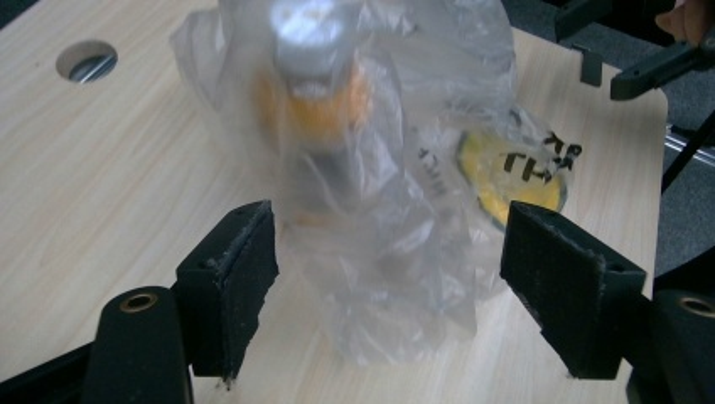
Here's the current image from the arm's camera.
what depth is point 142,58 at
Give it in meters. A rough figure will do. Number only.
0.33
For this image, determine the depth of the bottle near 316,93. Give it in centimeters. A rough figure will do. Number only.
15
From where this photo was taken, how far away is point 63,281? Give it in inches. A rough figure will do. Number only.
10
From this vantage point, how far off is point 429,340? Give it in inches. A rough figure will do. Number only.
10
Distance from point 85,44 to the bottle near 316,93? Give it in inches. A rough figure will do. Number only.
12
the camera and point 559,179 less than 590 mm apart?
yes
